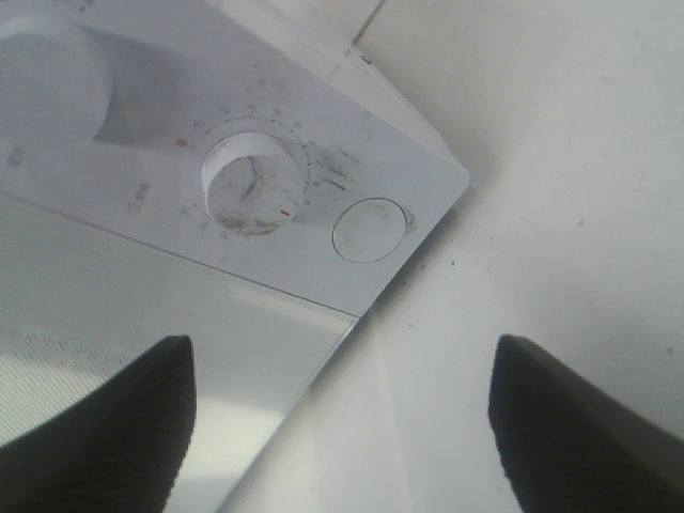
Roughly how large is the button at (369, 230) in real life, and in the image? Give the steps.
Physical size ~ 3.5 cm
Endpoints: (333, 230), (405, 230)
Size in the image = 405 - 333 = 72 px
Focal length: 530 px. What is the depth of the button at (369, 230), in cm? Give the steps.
Distance = focal length * physical size / size in the image = 530 * 3.5 / 72 = 25.8 cm
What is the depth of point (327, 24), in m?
0.454
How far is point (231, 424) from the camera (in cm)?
29.5
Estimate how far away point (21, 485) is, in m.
0.064
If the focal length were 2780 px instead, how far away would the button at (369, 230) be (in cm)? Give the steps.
Distance = focal length * physical size / size in the image = 2780 * 3.5 / 72 = 135.1 cm
